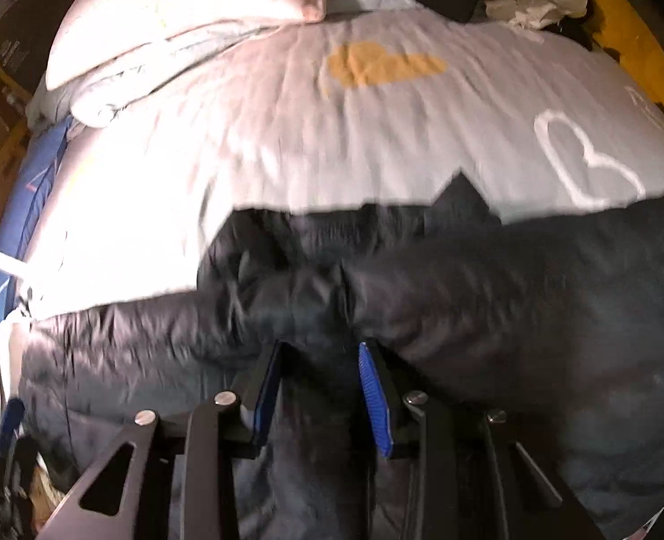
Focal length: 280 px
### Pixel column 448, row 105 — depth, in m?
Pixel column 448, row 105 sits about 0.202 m away.

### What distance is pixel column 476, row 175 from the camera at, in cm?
Estimated at 17.2 cm.

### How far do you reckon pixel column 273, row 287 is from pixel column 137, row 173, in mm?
My estimate is 323 mm.

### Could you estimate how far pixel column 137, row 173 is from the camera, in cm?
Looks like 30.0 cm.

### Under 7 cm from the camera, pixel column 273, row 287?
no

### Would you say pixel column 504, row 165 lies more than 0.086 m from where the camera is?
yes

